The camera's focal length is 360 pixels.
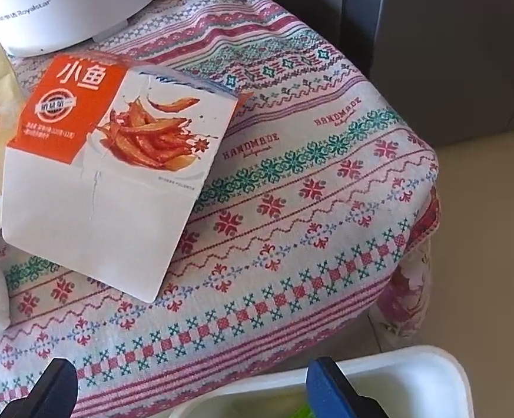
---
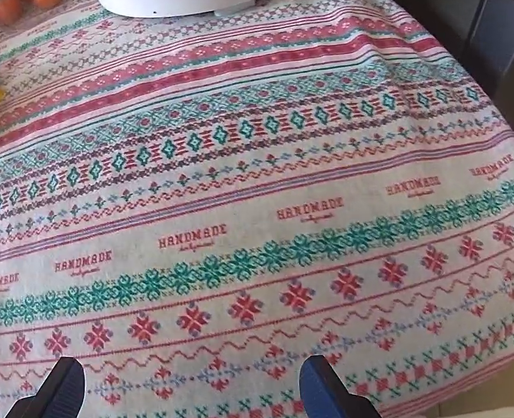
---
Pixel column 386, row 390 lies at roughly sixteen centimetres from the camera.
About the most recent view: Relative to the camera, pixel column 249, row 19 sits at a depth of thirty-one centimetres.
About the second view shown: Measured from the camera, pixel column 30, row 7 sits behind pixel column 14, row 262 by fifteen centimetres.
